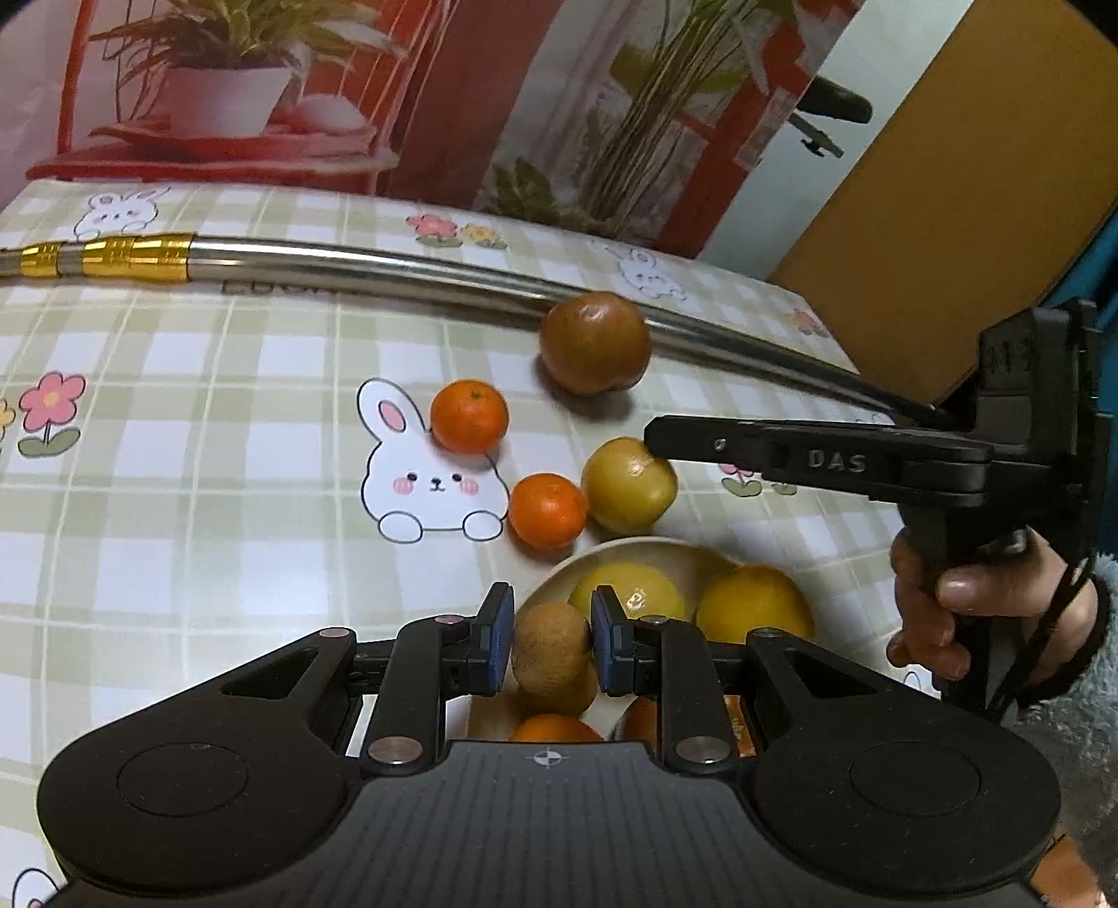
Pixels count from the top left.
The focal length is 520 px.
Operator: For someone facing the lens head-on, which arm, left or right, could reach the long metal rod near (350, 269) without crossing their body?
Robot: right
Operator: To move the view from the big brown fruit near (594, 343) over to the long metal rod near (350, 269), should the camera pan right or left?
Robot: left
